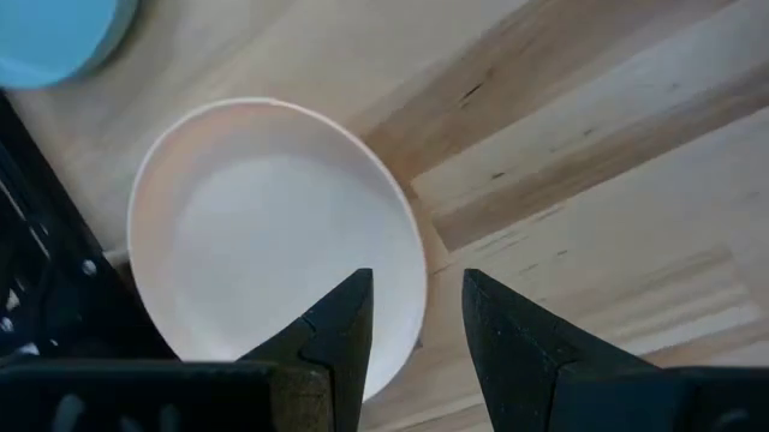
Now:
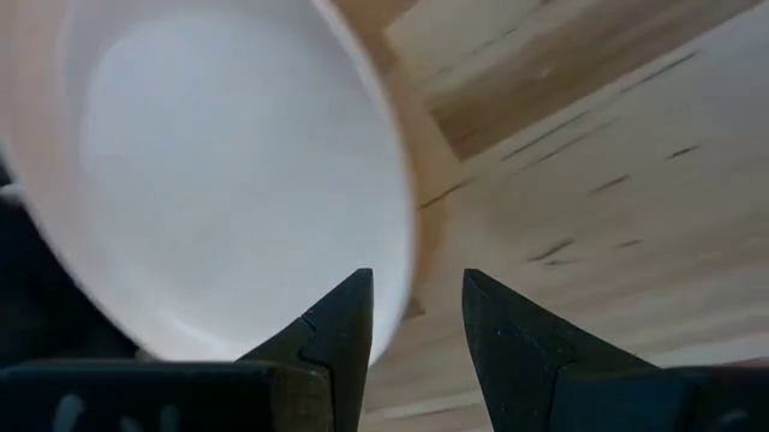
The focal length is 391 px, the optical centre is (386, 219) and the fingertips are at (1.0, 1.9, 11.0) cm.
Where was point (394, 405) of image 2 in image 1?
[399, 417]
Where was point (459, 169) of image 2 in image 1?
[448, 257]
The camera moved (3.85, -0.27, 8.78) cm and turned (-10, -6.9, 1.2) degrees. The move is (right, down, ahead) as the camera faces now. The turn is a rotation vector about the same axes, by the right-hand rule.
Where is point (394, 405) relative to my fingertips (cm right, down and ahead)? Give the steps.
Same point in image 1: (399, 417)
Lens distortion: small
With the camera's turn undone = (399, 417) rotated by (10, 6.9, -1.2) degrees = (447, 338)
Parallax in y = 338 - 405 = -67 px
Pixels from centre = 338 - 219 = 119 px
Depth = (focal length · move down - pixels from centre · move ahead) / parallax = (391 · (-0.27) - 119 · 8.78) / (-67) = (-105.57 - 1044.82) / (-67) = -1150.39 / (-67) = 17.2 cm
Right of the camera = (x - centre x) · depth / focal length = (394 - 386) · 17.2 / 391 = 0.4 cm
Down from the camera = (y - centre y) · depth / focal length = (405 - 219) · 17.2 / 391 = 8.2 cm
From the fingertips = (right, down, depth) - fingertips = (0.4, 8.2, 17.2) - (1.0, 1.9, 11.0) = (-0.6, 6.3, 6.2) cm
Between the fingers? no
